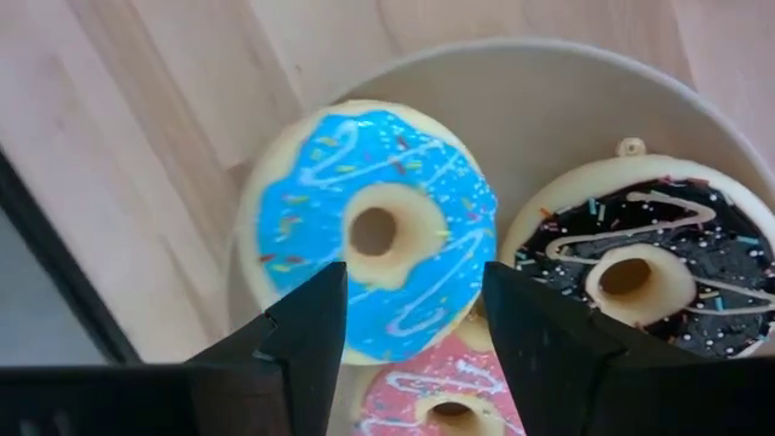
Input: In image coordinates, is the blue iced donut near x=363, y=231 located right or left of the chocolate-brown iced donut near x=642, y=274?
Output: left
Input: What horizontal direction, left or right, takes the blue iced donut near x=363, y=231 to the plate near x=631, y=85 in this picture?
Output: right
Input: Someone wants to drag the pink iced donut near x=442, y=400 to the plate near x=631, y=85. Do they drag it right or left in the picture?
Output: right
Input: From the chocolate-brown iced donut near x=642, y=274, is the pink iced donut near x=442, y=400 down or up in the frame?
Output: down
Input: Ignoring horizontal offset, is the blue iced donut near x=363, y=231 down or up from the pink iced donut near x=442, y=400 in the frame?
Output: up
